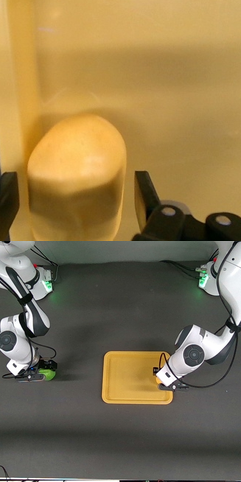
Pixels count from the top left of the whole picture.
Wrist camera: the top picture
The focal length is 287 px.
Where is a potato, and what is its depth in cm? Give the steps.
Location: (77, 193)
Edge pixels: (28, 188), (124, 188)
Apparent span = 124 - 28 = 96 px
True span: about 5.3 cm
Distance = focal length * true span / apparent span = 287 * 5.3 / 96 = 15.8 cm
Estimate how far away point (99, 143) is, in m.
0.155
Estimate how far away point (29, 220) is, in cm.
18.0
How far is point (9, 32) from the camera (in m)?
0.151
